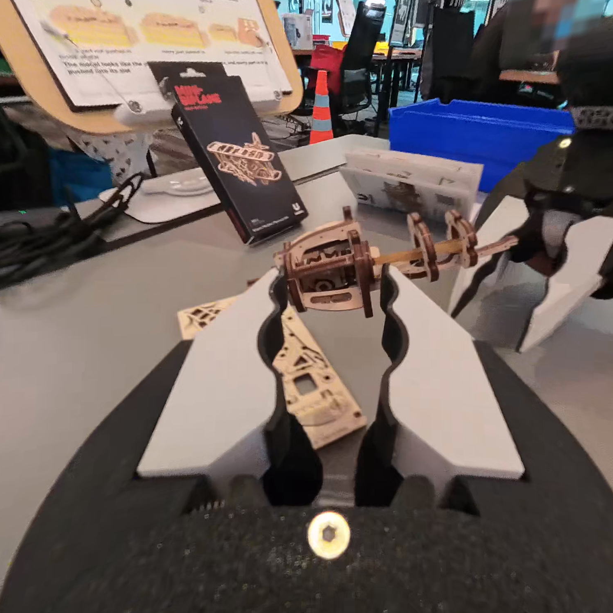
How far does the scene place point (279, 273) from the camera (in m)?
0.129

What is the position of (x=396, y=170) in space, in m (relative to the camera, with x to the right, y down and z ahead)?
(0.113, -0.168, 0.396)

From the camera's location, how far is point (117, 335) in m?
0.283

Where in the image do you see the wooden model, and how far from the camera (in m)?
[333, 273], 0.145 m

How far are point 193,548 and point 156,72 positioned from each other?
17.47 inches

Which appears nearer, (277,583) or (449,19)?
(277,583)

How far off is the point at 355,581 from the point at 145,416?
53 millimetres

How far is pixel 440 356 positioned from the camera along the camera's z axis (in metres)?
0.086

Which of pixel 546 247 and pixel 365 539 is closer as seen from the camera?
pixel 365 539

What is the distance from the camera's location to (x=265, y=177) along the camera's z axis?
0.398 m

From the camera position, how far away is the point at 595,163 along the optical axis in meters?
0.207

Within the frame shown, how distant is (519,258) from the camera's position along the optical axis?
0.256 meters

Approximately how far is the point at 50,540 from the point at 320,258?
118 millimetres

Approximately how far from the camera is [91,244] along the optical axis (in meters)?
0.406

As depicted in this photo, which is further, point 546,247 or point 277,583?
point 546,247

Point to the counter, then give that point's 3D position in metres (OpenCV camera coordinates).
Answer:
(68, 358), at (-0.174, 0.039, 0.264)

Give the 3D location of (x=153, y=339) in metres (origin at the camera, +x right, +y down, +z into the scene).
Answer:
(-0.119, 0.026, 0.277)

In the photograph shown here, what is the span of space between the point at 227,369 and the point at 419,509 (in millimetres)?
53

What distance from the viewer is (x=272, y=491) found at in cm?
17.8
